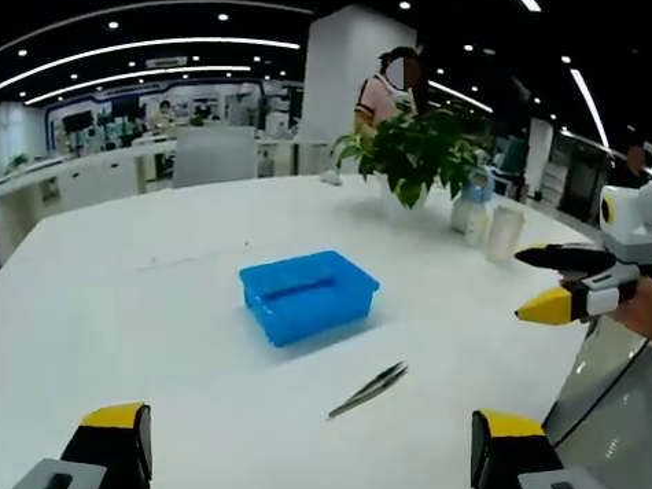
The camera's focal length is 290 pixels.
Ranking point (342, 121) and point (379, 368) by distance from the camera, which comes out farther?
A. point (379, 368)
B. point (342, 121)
B.

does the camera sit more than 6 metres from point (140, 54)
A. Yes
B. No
B.

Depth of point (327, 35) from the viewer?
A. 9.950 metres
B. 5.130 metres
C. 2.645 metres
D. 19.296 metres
C.

